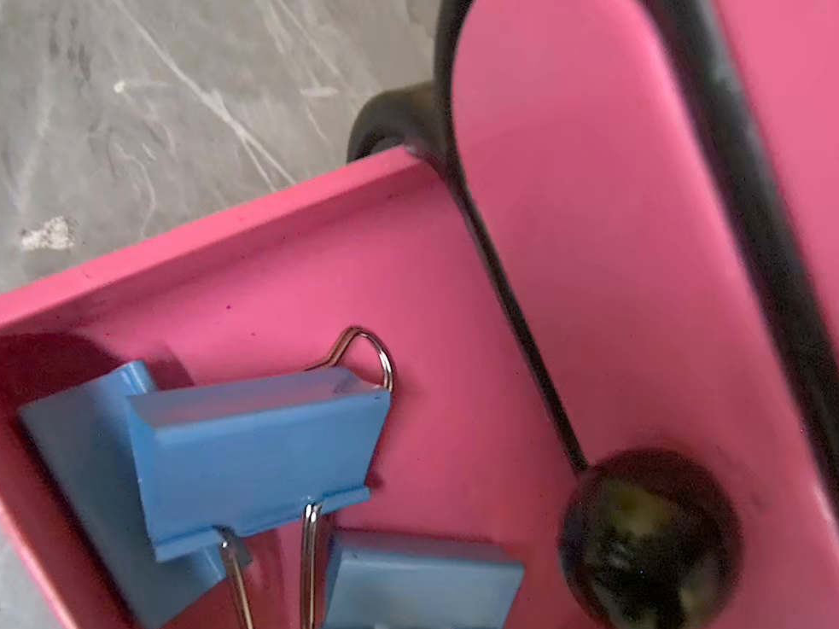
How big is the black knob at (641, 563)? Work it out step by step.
Actual size ≈ 2.9 cm
Edge pixels: (611, 627), (690, 461)
Size in the image = sqrt((690 - 611)^2 + (627 - 461)^2) = 184 px
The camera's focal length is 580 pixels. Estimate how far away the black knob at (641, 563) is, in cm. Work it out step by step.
Depth = focal length * actual size / size in the image = 580 * 2.9 / 184 = 9.1 cm
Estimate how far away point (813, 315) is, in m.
0.072
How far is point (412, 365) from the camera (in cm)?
16.8
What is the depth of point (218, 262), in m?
0.134
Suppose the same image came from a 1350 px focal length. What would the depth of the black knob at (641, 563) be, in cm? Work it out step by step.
Depth = focal length * actual size / size in the image = 1350 * 2.9 / 184 = 21.3 cm
